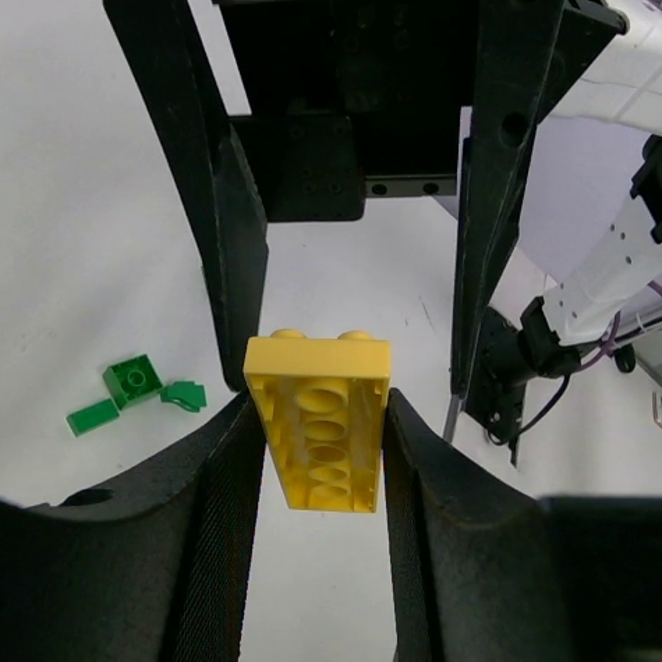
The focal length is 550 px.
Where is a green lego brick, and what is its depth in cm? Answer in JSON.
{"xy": [131, 379], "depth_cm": 42.1}
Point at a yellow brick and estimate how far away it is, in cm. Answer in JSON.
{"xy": [317, 389], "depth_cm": 12.3}
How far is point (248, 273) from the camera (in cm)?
19.0
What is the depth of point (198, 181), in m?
0.161
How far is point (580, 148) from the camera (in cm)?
78.1
